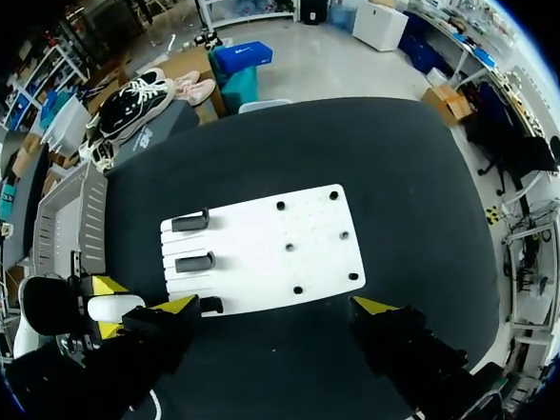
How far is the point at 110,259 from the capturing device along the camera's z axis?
286 mm

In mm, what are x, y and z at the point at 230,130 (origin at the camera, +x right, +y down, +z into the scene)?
(-92, -150, 349)

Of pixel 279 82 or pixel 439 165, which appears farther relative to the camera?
pixel 279 82

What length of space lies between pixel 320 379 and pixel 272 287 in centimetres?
17.5

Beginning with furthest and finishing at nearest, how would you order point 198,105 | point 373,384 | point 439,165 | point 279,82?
point 279,82 → point 198,105 → point 439,165 → point 373,384

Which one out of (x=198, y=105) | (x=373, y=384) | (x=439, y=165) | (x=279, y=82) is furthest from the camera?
(x=279, y=82)

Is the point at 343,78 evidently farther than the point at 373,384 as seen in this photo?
Yes

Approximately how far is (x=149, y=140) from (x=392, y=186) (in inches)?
26.30

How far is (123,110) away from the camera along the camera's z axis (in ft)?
1.434

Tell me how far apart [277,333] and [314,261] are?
0.391ft

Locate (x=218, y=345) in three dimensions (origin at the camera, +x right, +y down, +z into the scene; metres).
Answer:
(-0.093, 0.203, 0.243)

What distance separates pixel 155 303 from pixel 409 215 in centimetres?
45.2

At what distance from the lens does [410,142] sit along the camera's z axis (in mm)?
336

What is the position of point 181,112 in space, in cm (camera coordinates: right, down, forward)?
(-31.8, -32.6, 54.8)

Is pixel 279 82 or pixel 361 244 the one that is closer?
pixel 361 244

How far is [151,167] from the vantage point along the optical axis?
33.7 centimetres

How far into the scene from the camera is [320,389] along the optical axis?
218 mm

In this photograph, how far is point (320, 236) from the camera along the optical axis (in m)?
0.279

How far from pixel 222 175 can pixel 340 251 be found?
22.1 cm

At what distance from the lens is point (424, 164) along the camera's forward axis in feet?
1.054

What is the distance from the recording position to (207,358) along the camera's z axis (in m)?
0.236

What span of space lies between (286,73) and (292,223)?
1656 millimetres

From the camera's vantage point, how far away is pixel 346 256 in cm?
27.0
